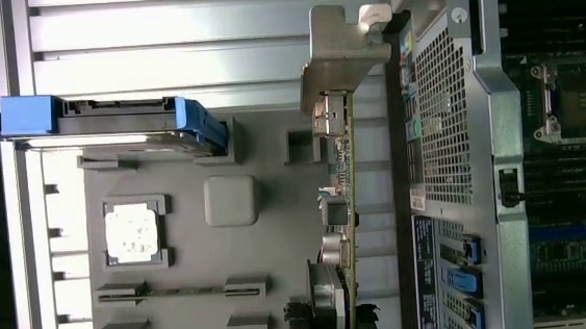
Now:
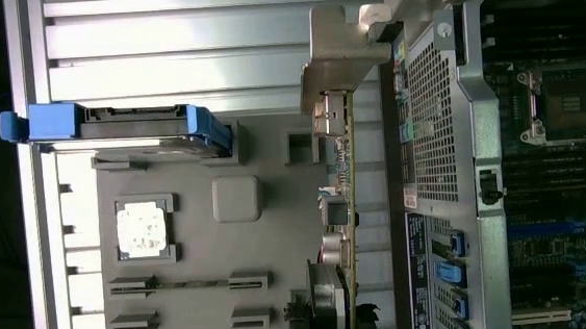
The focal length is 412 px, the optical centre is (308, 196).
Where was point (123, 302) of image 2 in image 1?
[112, 310]
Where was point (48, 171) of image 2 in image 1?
[32, 170]
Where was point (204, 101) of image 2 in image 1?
[198, 96]
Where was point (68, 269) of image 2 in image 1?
[54, 274]
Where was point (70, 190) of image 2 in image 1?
[56, 190]
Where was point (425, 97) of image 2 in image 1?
[435, 91]
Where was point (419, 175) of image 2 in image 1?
[428, 175]
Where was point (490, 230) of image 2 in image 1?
[511, 236]
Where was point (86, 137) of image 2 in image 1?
[65, 133]
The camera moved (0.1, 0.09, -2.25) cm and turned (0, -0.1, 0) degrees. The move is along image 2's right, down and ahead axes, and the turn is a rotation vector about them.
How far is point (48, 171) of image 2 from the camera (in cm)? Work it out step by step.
Match in image 1: (32, 170)
Lens distortion: small
Corrected for the turn = (32, 170) rotated by (0, 0.1, 0) degrees = (33, 170)
Parallax in x = 33 − 48 = -15 px
Pixels from centre = 33 − 308 = -275 px
Depth = (focal length × move right − pixels from centre × move ahead) ÷ parallax = (412 × 0.1 − (-275) × (-2.25)) ÷ (-15) = (41.2 − 618.75) ÷ (-15) = -577.55 ÷ (-15) = 38.5 cm
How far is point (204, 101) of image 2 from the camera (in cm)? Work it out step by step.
Match in image 1: (198, 96)
Lens distortion: small
Corrected for the turn = (198, 96) rotated by (0, 0.1, 0) degrees = (199, 96)
Parallax in x = 199 − 204 = -5 px, too small to triangulate
Depth by eye ≈ 39.6 cm
